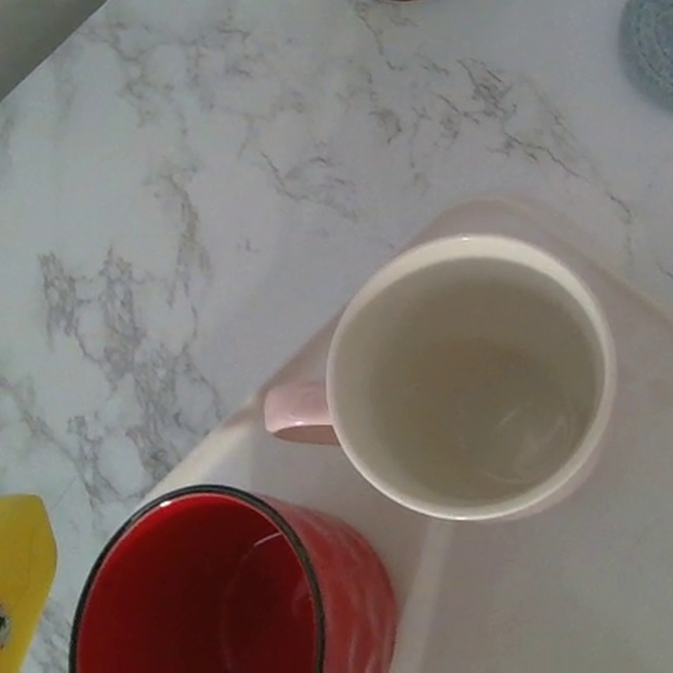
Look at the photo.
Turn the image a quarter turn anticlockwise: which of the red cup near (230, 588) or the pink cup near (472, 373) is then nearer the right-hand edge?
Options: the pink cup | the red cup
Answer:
the red cup
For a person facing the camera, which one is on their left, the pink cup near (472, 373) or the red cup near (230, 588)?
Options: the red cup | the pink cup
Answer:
the pink cup
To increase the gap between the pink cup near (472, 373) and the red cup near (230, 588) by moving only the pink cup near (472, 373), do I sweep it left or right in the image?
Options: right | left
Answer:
right
